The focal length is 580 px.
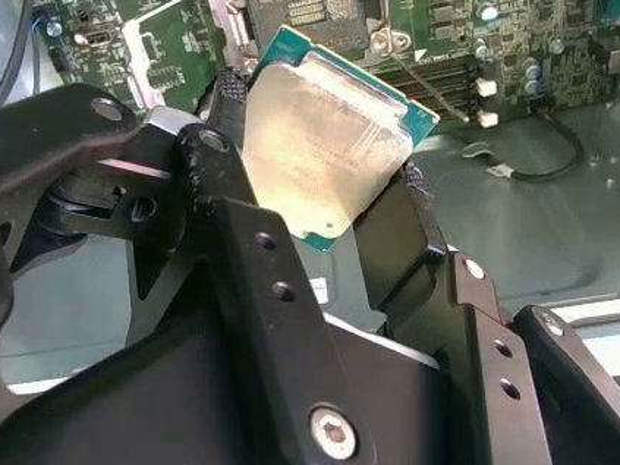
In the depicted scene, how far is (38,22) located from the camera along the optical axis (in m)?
0.293

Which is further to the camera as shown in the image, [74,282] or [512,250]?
[74,282]

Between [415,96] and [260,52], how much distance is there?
0.301ft

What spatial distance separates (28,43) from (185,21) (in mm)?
96

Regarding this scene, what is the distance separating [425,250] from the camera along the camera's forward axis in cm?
12.8

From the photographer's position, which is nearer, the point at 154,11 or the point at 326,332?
the point at 326,332

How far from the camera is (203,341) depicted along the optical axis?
7.4 centimetres

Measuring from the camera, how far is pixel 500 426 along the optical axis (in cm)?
8.0

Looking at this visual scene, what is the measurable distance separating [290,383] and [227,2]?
261 millimetres

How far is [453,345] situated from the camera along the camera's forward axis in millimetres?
99

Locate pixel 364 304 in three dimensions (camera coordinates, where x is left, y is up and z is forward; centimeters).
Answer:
(-2.3, -3.1, 26.2)

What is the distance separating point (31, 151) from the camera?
0.265ft

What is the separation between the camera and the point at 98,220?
0.327 feet

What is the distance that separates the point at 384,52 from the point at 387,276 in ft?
0.671

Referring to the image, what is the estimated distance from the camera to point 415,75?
0.321 metres

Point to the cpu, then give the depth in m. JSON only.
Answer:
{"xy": [326, 148], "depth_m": 0.142}

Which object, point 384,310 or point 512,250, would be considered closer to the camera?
point 384,310

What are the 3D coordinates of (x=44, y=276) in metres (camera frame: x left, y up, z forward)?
(0.150, -0.025, 0.322)
